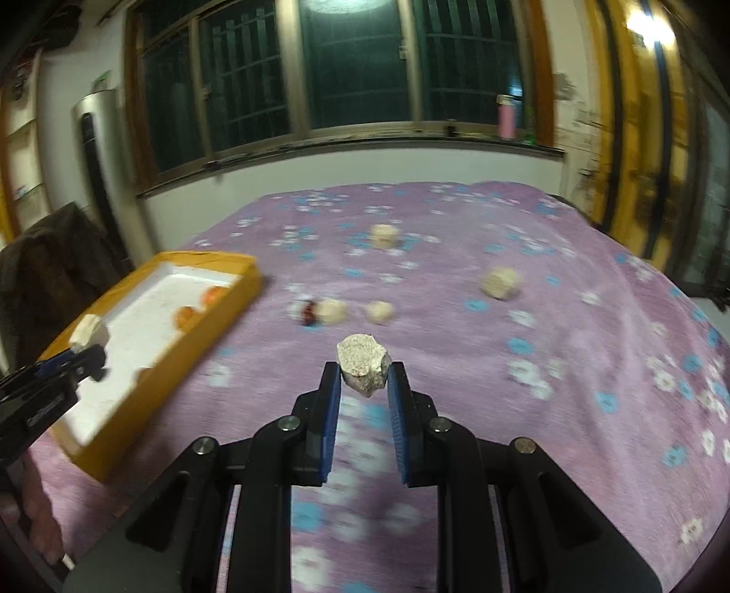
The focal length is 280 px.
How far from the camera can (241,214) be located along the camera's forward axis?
2.086ft

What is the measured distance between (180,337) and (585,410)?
1.096 feet

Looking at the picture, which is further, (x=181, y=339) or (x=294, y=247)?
(x=294, y=247)

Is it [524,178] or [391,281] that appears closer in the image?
[391,281]

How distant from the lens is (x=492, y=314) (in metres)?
0.257

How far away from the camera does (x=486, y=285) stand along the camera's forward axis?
10.97 inches

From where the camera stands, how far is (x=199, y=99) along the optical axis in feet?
3.723

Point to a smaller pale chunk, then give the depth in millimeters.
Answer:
(363, 361), 116 millimeters

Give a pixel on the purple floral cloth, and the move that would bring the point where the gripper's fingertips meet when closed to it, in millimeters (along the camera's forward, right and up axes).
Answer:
[570,365], offset (51, 170, -16)

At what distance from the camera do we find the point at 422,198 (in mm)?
580

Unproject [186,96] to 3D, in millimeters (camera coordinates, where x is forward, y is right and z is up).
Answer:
(1200, -1155, 1344)

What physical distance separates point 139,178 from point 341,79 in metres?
1.520

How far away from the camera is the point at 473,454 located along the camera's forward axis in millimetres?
60

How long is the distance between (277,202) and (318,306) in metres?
0.475

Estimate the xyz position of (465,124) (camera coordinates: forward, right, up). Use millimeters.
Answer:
(1097, 502, 856)

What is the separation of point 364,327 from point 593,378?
21.1 centimetres

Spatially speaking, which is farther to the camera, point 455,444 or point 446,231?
point 446,231

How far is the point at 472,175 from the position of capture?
117.1cm

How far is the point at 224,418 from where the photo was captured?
0.184 metres
